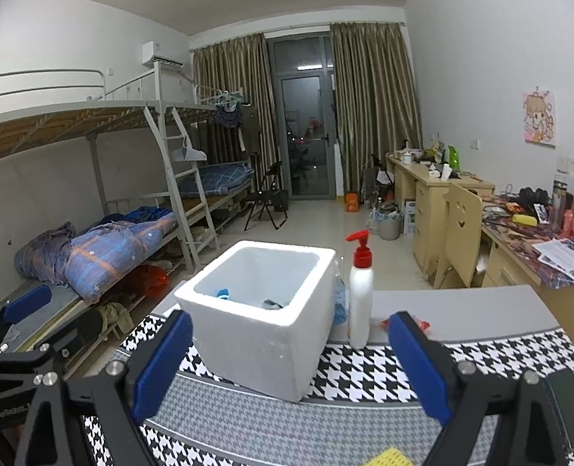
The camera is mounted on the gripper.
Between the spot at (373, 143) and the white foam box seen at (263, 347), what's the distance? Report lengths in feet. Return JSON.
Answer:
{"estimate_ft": 12.0}
